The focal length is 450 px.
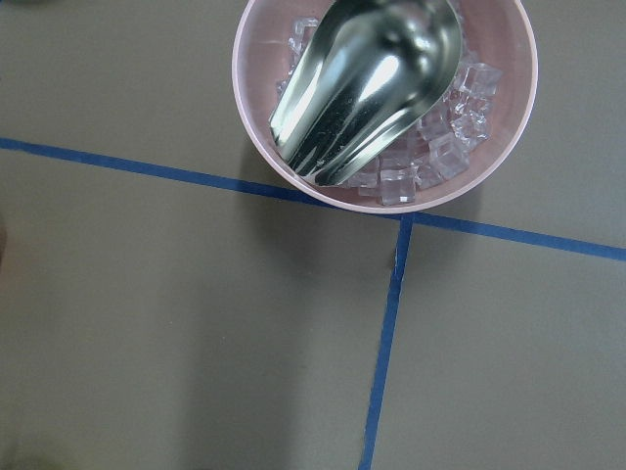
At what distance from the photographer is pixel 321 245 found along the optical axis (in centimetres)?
38.0

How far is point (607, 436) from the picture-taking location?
35.6 centimetres

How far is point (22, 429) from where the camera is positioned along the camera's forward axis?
373mm

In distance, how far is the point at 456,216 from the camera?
37.9 cm

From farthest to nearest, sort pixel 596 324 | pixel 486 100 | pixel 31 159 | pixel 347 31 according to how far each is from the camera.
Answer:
pixel 31 159
pixel 596 324
pixel 486 100
pixel 347 31

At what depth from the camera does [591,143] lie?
381mm

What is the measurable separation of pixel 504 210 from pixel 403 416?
0.189m

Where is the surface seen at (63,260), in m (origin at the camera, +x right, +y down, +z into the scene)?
(-0.215, 0.023, 0.387)

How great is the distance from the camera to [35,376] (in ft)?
1.237

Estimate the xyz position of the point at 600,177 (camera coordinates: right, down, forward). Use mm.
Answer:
(239, -47, 378)

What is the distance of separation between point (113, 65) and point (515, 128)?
1.113 feet

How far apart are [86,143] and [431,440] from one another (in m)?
0.384

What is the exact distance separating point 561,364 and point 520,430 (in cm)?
6.2

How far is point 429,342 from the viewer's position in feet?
1.210

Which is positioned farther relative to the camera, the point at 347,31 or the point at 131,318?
the point at 131,318

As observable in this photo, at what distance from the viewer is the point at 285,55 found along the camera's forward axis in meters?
0.355

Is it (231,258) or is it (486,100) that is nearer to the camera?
(486,100)

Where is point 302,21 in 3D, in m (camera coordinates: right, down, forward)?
(-0.009, -0.165, 0.352)

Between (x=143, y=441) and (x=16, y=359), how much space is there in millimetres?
128

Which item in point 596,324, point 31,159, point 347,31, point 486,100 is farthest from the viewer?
point 31,159

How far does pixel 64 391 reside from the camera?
0.375 metres

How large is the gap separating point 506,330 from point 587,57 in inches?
9.65
